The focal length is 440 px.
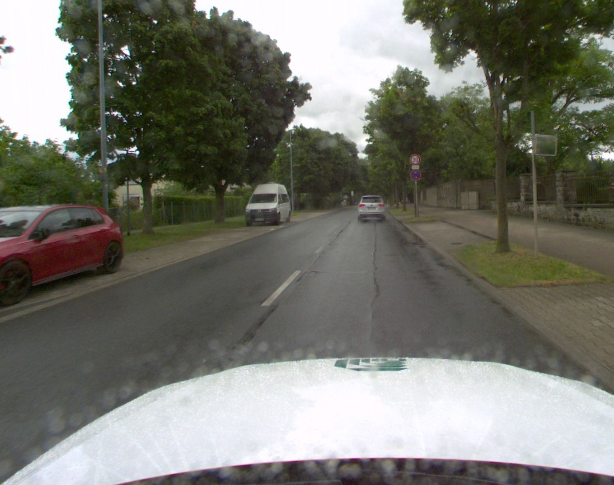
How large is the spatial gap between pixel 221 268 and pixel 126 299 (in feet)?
9.86

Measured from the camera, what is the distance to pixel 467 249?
10854 millimetres

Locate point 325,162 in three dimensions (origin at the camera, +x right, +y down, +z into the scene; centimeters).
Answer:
(236, -959, 5251)

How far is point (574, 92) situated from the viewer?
74.5 ft

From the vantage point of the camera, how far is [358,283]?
784cm

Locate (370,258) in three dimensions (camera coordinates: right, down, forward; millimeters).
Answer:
(1625, 381, 10953)

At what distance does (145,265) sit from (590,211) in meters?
13.5

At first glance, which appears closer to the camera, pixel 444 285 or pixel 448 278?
pixel 444 285

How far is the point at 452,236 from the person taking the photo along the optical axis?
14.7m

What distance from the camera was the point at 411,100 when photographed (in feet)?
78.1

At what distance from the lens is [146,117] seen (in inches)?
769

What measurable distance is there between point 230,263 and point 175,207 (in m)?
22.7

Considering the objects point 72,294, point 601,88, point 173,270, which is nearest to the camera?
point 72,294

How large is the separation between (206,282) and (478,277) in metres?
4.91

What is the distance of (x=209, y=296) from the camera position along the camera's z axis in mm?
7266

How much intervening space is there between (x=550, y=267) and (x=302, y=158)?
4467 centimetres

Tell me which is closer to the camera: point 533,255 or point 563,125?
point 533,255

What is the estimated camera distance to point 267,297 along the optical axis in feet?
22.6

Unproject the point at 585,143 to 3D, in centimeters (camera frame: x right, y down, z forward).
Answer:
(1610, -557, 2296)

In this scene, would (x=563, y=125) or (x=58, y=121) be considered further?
(x=563, y=125)

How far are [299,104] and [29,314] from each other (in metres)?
23.8

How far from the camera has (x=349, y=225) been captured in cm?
2291

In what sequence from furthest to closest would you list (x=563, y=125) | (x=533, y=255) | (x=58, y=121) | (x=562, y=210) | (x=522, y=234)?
(x=563, y=125) → (x=58, y=121) → (x=562, y=210) → (x=522, y=234) → (x=533, y=255)
